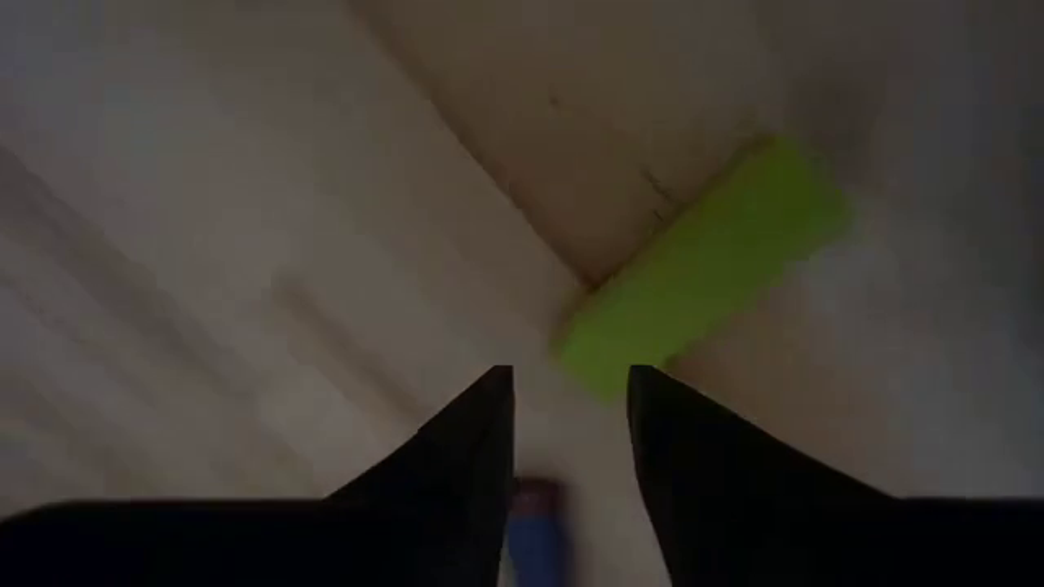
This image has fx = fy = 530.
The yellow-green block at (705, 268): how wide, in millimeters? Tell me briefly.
The physical width of the yellow-green block at (705, 268) comes out to 26 millimeters.

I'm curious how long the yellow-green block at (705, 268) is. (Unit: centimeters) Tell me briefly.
From one end to the other, the yellow-green block at (705, 268) is roughly 7.7 centimeters.

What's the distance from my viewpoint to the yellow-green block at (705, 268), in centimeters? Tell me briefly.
The distance from the camera to the yellow-green block at (705, 268) is 12.1 centimeters.

